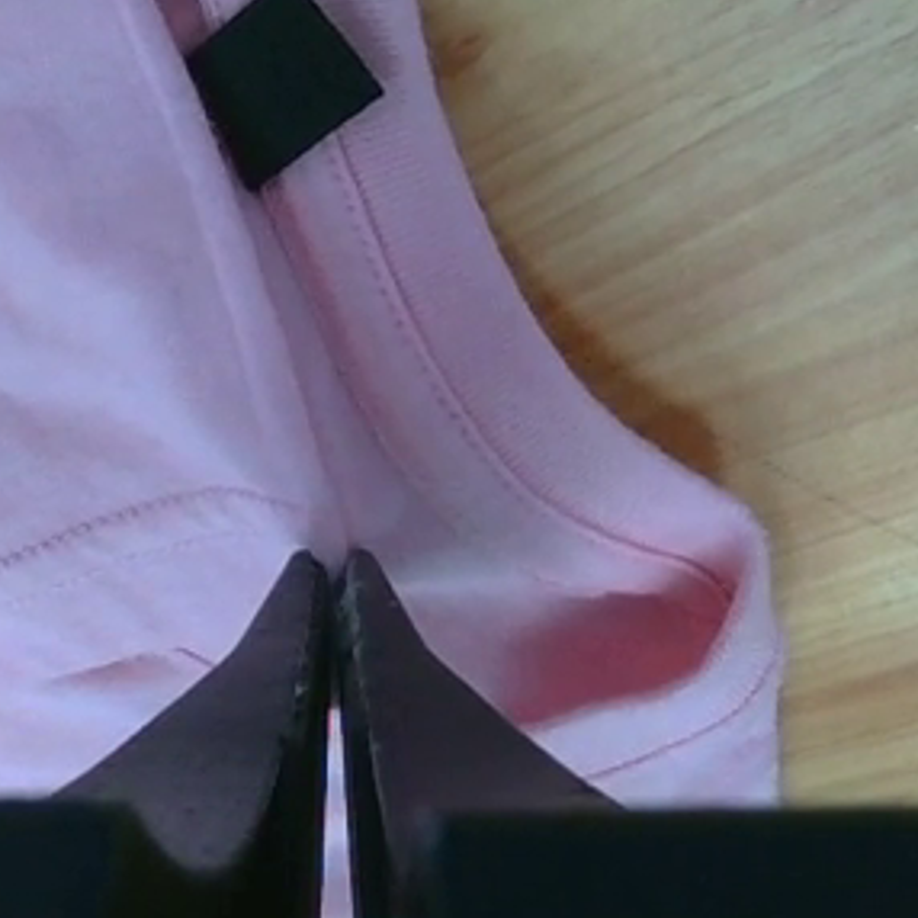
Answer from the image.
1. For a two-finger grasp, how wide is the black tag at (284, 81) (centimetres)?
1.7
